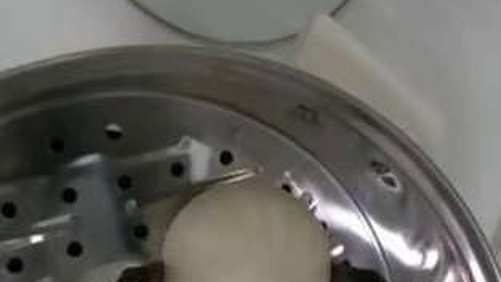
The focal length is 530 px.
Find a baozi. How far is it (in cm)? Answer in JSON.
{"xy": [242, 258], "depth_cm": 22.5}
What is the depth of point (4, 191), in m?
0.21
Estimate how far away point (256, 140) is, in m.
0.25
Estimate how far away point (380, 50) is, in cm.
45.2
